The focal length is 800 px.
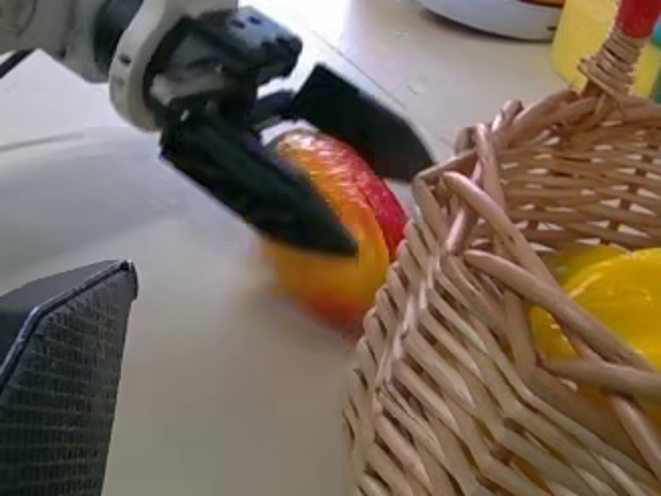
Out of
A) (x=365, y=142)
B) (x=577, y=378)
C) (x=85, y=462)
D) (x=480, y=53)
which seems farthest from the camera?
(x=480, y=53)

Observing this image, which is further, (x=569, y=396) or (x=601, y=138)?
(x=601, y=138)

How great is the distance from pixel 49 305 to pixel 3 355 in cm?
1.0

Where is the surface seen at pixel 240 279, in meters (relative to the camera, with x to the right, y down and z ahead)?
(-0.036, 0.012, 0.318)

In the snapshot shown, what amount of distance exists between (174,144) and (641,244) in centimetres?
17.9

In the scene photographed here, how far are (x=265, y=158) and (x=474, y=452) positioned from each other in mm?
162

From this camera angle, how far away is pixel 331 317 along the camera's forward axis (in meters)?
0.30

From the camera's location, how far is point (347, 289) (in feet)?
0.97

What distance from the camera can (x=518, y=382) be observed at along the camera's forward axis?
15.1 centimetres

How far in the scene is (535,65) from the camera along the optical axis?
0.61 meters

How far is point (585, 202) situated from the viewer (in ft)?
0.92

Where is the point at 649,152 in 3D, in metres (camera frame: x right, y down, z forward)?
(0.111, -0.033, 0.275)

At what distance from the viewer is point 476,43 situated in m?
0.64

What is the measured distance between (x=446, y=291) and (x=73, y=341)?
0.363ft

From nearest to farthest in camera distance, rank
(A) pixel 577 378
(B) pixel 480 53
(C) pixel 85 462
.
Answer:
1. (C) pixel 85 462
2. (A) pixel 577 378
3. (B) pixel 480 53

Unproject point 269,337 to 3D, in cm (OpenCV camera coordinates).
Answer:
(-2.2, 3.3, 29.1)

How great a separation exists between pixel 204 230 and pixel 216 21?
8.9 cm

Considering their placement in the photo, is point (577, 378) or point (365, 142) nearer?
point (577, 378)

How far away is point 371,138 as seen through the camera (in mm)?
363

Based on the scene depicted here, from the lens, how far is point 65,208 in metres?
0.34

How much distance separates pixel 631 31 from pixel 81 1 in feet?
0.70

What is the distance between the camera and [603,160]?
276 millimetres

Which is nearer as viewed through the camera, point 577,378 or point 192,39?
point 577,378
